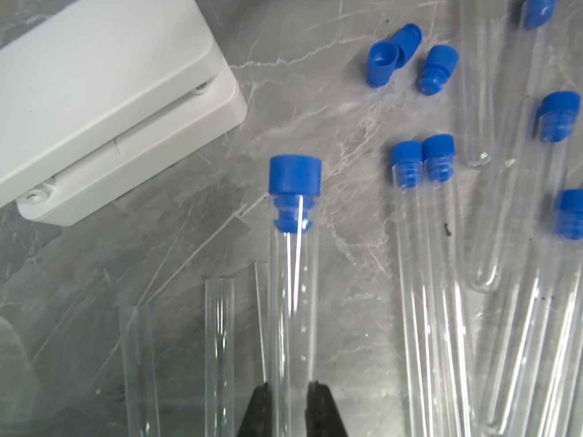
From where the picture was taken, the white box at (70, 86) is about 0.144 m away.
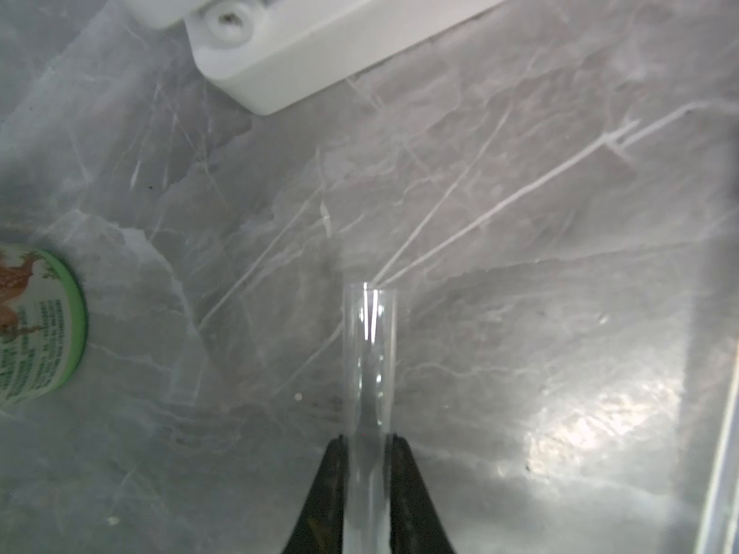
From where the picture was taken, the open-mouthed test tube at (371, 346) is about 0.106 m away.
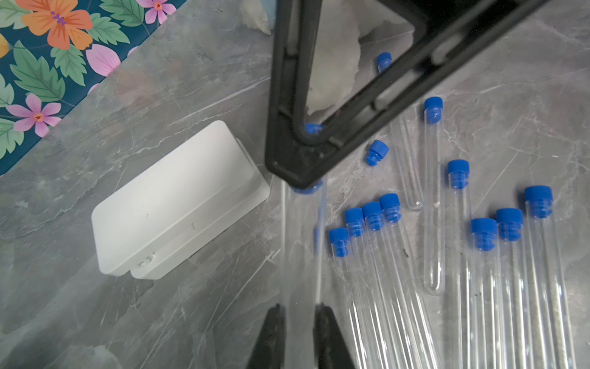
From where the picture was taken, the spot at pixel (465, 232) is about 0.193 m away.
